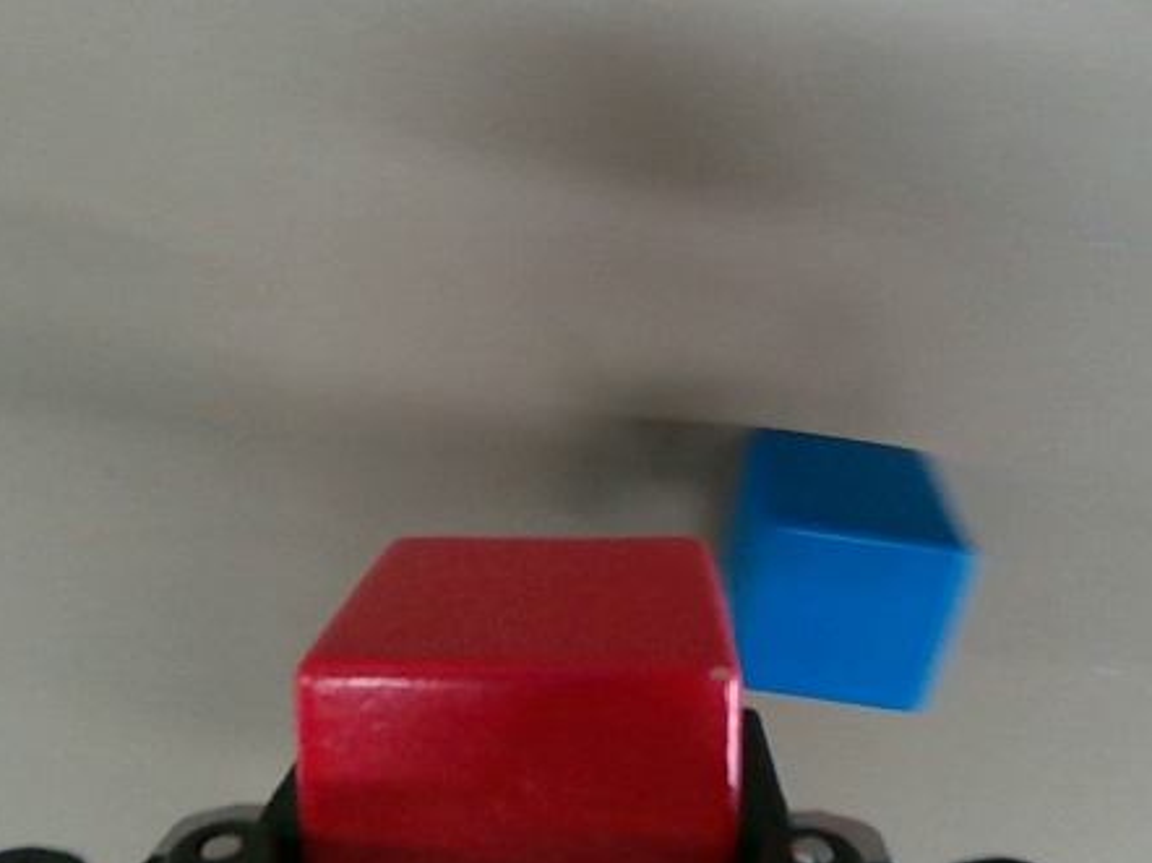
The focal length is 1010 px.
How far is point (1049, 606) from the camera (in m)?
0.290
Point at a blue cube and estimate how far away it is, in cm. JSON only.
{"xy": [848, 564], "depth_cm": 23.3}
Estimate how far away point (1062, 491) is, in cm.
27.4
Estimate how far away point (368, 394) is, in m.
0.275
